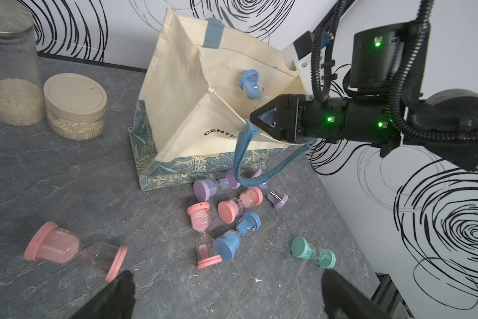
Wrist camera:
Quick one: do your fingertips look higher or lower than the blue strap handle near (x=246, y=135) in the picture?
Lower
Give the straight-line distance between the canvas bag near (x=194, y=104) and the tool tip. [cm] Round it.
18
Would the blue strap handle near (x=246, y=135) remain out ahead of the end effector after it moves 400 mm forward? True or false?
False
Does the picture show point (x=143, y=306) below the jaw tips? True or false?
True
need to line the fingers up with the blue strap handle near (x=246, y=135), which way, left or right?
right
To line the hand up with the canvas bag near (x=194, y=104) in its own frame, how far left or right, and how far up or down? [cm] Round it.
left: 4 / up: 4
